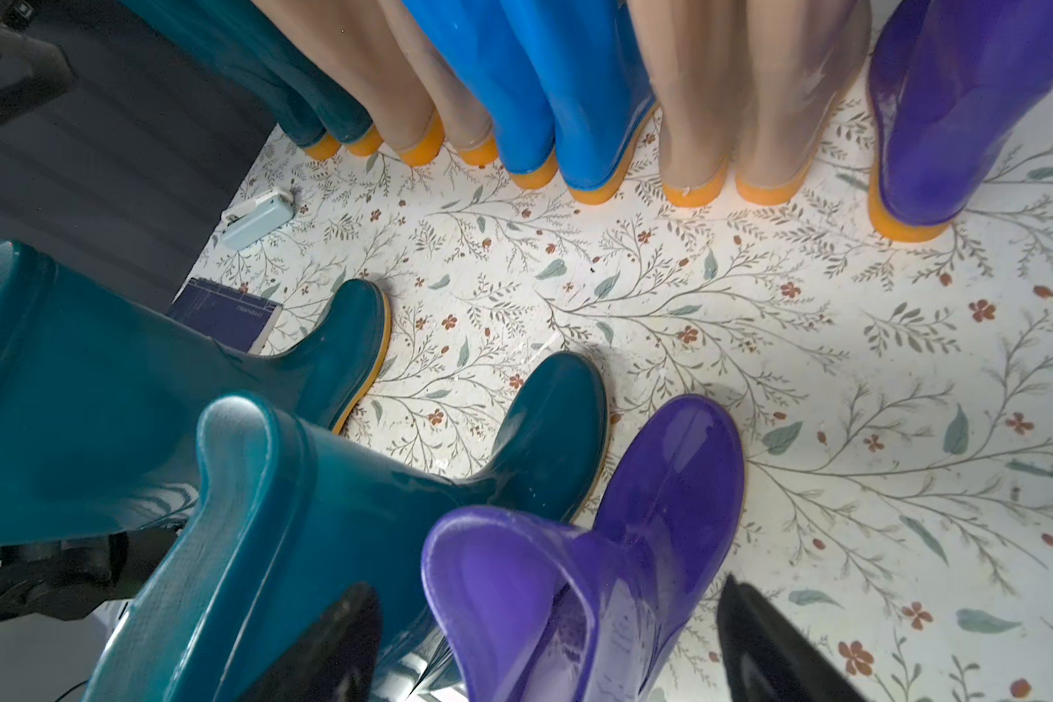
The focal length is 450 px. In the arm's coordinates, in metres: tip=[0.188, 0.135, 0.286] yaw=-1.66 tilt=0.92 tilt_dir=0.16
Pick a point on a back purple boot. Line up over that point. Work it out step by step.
Back purple boot: pixel (991, 28)
Where the gripper would land: (657, 581)
Error right in the image ≈ 0.191 m
Error up in the image ≈ 0.234 m
Image right, in the arm's axes = (cos(yaw), sin(yaw)) = (cos(-1.66), sin(-1.66)) = (-0.089, -0.996)
Image up, in the arm's axes = (-sin(yaw), cos(yaw)) = (0.996, -0.089)
Move = error right · image right + error up · image up = 0.191 · (-0.089, -0.996) + 0.234 · (0.996, -0.089) = (0.216, -0.211) m
Goal = tip + move = (0.188, 0.135) + (0.216, -0.211) = (0.404, -0.076) m
Length of the move = √(0.216² + (-0.211)²) = 0.302 m
Already lined up (within 0.02 m)? 0.302 ≥ 0.02, so no
